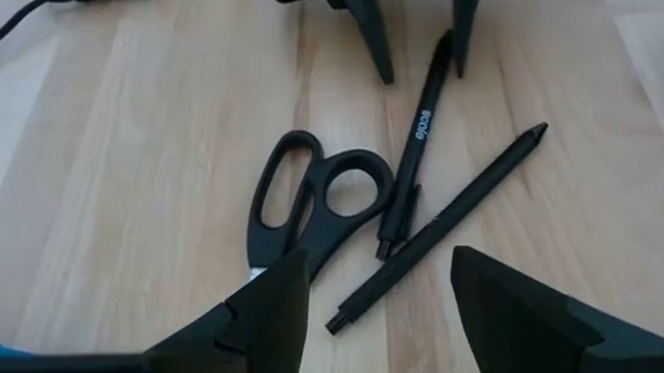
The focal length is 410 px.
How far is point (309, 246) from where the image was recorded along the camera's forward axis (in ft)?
0.645

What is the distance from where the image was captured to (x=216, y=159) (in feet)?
0.782

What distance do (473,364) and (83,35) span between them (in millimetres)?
346

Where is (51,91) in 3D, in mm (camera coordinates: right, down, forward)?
(-199, -68, 293)

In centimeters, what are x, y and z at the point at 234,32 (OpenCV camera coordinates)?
(-6.7, -10.7, 28.6)

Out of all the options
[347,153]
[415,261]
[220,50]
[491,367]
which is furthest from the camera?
[220,50]

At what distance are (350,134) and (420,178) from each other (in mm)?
47

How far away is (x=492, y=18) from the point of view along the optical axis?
24.9 cm

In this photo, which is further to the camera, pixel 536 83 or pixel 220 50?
pixel 220 50

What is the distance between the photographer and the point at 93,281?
0.711ft

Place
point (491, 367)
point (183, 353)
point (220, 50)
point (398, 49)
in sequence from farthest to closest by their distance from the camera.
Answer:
point (220, 50) → point (398, 49) → point (491, 367) → point (183, 353)

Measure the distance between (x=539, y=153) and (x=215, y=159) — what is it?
0.573 ft

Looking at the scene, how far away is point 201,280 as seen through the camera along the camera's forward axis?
0.675 feet

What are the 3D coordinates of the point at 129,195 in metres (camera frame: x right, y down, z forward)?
(-0.117, 0.005, 0.238)

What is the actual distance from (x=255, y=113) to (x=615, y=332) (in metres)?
0.219

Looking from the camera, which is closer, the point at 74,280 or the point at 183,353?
the point at 183,353

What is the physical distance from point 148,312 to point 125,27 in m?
0.222

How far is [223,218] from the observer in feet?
0.723

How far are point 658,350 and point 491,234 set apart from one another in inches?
5.47

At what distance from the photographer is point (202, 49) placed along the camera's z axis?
0.284 m

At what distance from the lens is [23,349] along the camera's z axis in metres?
0.207

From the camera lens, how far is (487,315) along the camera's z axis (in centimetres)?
8.3

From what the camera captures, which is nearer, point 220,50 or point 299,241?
point 299,241
